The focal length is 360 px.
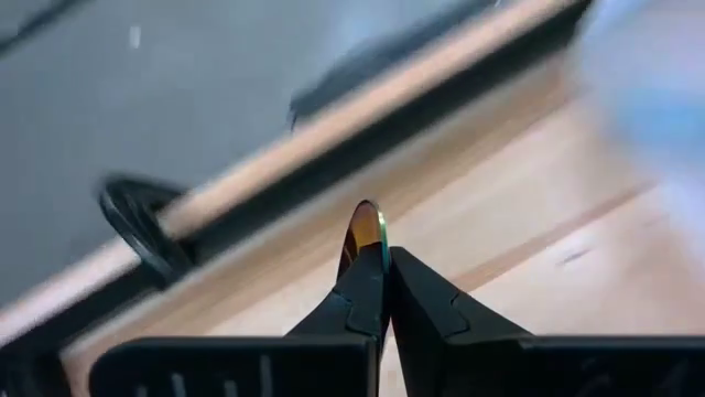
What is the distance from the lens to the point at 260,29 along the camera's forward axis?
1.139 meters

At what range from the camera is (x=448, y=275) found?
7.81 inches

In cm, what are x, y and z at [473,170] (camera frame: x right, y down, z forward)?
(6.7, -1.8, 20.2)

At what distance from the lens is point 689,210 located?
186mm

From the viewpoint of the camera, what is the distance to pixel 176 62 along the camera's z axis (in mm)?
1166

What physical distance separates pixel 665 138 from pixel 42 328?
1.209 ft

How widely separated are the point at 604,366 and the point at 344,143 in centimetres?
17.4

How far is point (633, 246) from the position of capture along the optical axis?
0.188 m

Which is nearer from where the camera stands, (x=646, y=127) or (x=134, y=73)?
(x=646, y=127)

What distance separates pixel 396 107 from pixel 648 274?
0.160 m

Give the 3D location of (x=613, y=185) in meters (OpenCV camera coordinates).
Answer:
(0.140, -0.008, 0.192)

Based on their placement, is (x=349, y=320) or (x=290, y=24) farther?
(x=290, y=24)

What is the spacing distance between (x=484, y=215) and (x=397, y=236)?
5.0cm

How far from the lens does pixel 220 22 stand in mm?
1160

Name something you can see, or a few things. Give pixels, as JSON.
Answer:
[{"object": "thin gold-coloured utensil", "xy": [364, 234]}]

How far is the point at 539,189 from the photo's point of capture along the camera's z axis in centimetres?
19.7

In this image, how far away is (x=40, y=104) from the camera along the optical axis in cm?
122.4
